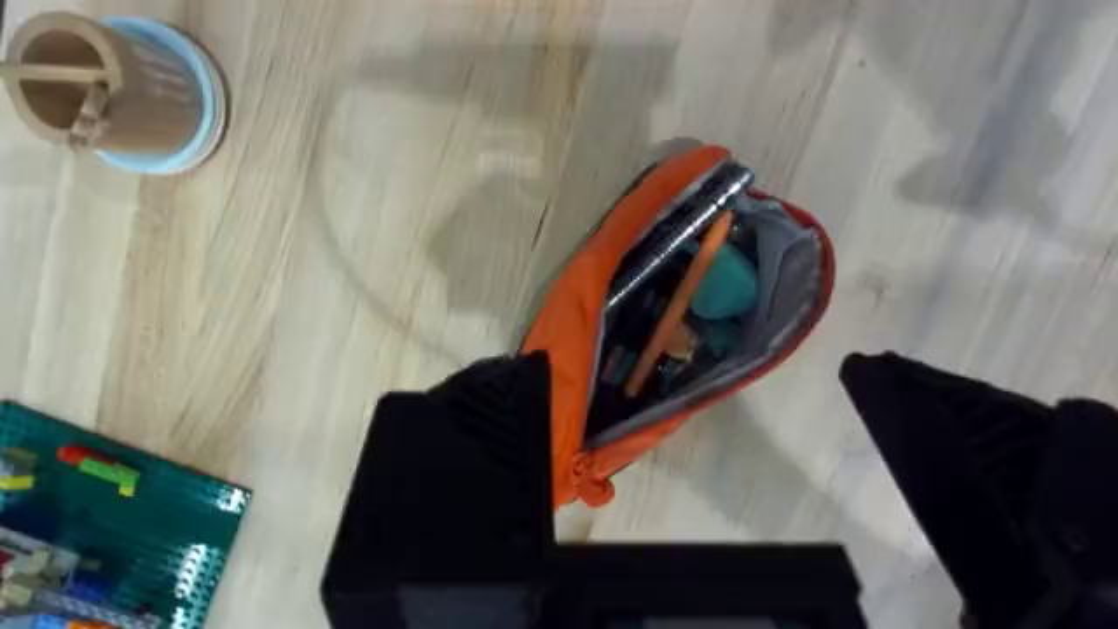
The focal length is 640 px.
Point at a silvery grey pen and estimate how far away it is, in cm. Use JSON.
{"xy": [673, 236], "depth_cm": 33.0}
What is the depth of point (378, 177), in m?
0.370
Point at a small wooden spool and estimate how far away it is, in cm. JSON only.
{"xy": [114, 96], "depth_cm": 28.6}
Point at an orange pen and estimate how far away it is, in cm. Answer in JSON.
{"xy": [673, 315], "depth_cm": 34.3}
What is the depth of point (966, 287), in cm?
38.9
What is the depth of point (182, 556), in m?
0.412
